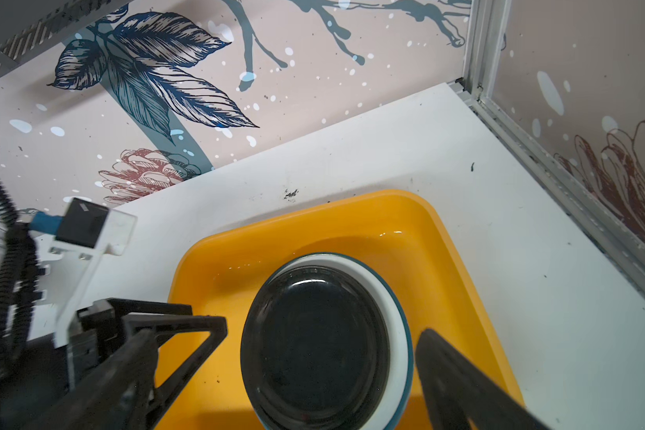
- Along the tool's pointing axis, how far past the tip is the yellow plastic bin near <385, 229> (millimeters)? Leave out the unit.
= 241
- How far should the hand move laterally to line up with the yellow plastic bin near <385, 229> (millimeters)?
= right 135
